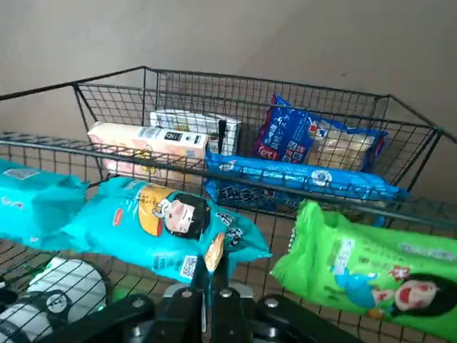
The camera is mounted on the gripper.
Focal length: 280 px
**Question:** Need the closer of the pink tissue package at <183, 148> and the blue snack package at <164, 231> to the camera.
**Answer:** the blue snack package

